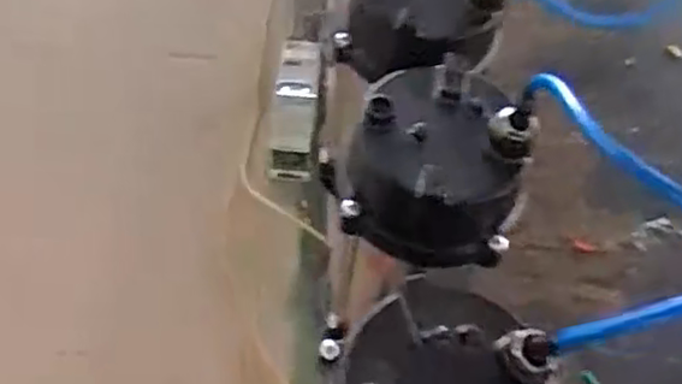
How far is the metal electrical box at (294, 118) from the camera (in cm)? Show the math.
Opposite edges: (299, 40), (286, 178)
Actual size ≈ 30.2 cm
Apparent size = √((299 − 286)² + (178 − 40)²) = 139 px
Focal length ≈ 780 px
Depth = focal length × actual size / apparent size = 780 × 30.2 / 139 = 169.5 cm
